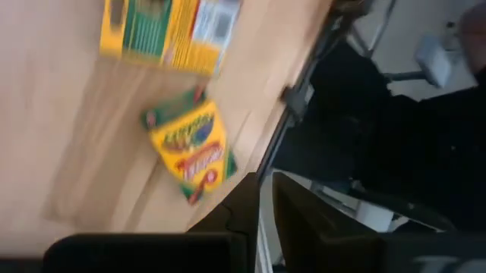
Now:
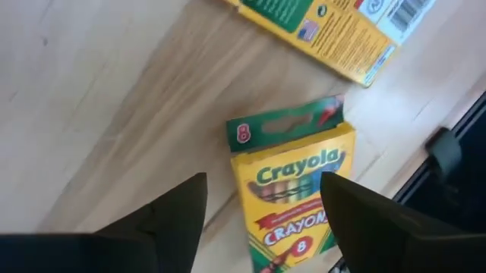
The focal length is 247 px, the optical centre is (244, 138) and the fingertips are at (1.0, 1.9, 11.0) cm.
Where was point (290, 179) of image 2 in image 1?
[185, 136]
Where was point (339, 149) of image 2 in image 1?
[208, 113]
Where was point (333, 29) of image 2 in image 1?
[182, 53]
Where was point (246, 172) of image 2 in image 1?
[157, 139]
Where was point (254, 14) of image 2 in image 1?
[132, 60]
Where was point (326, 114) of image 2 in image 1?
[196, 97]
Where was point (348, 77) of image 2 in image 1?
[203, 75]
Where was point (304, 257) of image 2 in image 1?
[216, 183]
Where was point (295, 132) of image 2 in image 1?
[180, 111]
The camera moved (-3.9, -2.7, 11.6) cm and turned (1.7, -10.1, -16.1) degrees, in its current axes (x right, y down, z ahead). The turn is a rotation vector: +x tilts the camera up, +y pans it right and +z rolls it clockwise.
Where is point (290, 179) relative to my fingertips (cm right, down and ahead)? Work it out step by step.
In image 1: (185, 136)
Lens distortion: small
Corrected for the turn = (185, 136) rotated by (-1.7, 10.1, 16.1) degrees = (231, 133)
Parallax in x = 231 - 290 = -59 px
Pixels from centre = 231 - 244 = -13 px
Depth = (focal length * move right - pixels from centre * move ahead) / parallax = (247 * (-3.9) - (-13) * 11.6) / (-59) = (-963.3 - (-150.8)) / (-59) = -812.5 / (-59) = 13.8 cm
Right of the camera = (x - centre x) * depth / focal length = (290 - 244) * 13.8 / 247 = 2.6 cm
Down from the camera = (y - centre y) * depth / focal length = (179 - 138) * 13.8 / 247 = 2.3 cm
From the fingertips = (right, down, depth) - fingertips = (2.6, 2.3, 13.8) - (1.0, 1.9, 11.0) = (1.6, 0.4, 2.8) cm
Between the fingers? no
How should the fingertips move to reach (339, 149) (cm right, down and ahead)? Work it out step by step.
In image 1: (208, 113)
Lens distortion: small
Corrected for the turn = (208, 113) rotated by (-1.7, 10.1, 16.1) degrees = (258, 118)
Parallax in x = 258 - 339 = -81 px
Pixels from centre = 258 - 244 = 14 px
Depth = (focal length * move right - pixels from centre * move ahead) / parallax = (247 * (-3.9) - 14 * 11.6) / (-81) = (-963.3 - 162.4) / (-81) = -1125.7 / (-81) = 13.9 cm
Right of the camera = (x - centre x) * depth / focal length = (339 - 244) * 13.9 / 247 = 5.3 cm
Down from the camera = (y - centre y) * depth / focal length = (149 - 138) * 13.9 / 247 = 0.6 cm
From the fingertips = (right, down, depth) - fingertips = (5.3, 0.6, 13.9) - (1.0, 1.9, 11.0) = (4.3, -1.3, 2.9) cm
Between the fingers? no
